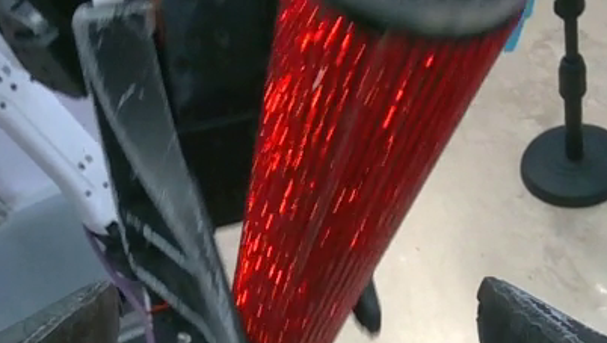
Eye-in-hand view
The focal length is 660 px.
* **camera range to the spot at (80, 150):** 60.2 centimeters
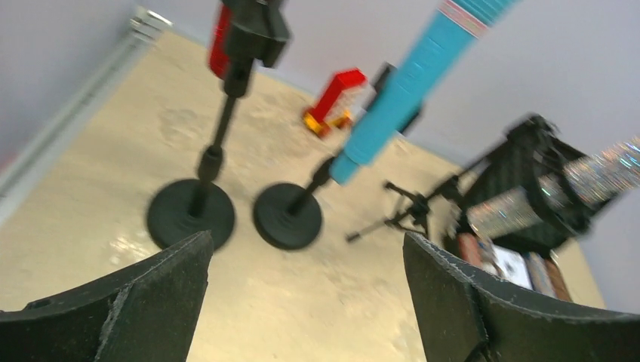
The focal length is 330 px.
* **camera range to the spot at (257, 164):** 51.7 centimeters
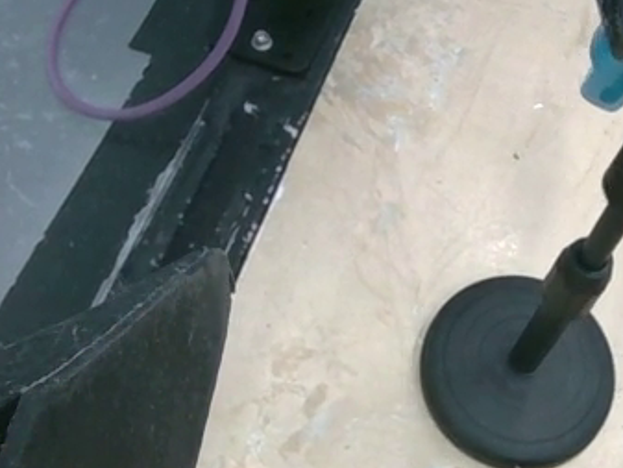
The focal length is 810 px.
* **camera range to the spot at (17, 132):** 52.0 centimeters
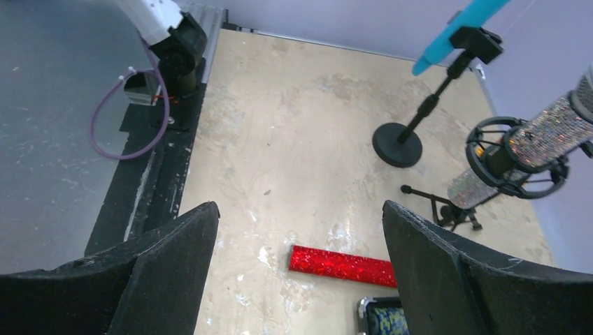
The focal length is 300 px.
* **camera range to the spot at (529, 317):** 5.6 centimeters
